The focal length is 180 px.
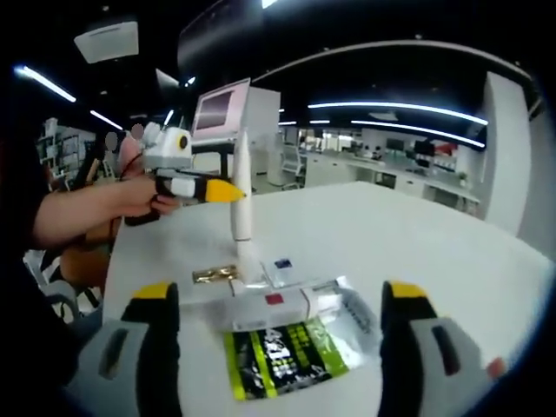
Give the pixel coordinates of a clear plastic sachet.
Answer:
(347, 314)

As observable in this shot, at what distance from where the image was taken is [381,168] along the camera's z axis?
2150mm

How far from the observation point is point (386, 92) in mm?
2904

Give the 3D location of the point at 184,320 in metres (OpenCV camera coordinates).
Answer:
(-0.094, 0.116, 0.141)

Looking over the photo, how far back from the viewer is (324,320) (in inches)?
5.99

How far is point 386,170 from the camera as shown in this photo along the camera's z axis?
2036 mm

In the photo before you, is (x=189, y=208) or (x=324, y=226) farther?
(x=189, y=208)

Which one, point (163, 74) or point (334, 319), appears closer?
point (334, 319)

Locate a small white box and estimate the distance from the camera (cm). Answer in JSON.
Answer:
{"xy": [269, 305], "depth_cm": 14.1}

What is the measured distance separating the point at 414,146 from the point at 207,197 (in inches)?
195.69

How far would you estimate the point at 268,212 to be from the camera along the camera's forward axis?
17.59 inches

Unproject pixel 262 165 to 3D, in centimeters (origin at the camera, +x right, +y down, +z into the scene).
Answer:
(-33.8, -98.0, 426.8)

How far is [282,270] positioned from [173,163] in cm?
22.6

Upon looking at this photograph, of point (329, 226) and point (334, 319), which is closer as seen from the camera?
point (334, 319)

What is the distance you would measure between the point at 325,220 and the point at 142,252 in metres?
0.382

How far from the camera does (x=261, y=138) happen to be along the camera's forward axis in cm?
412.6

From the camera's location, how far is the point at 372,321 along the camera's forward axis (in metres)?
0.147

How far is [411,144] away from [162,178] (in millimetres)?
5021

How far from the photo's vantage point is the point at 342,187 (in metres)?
0.794
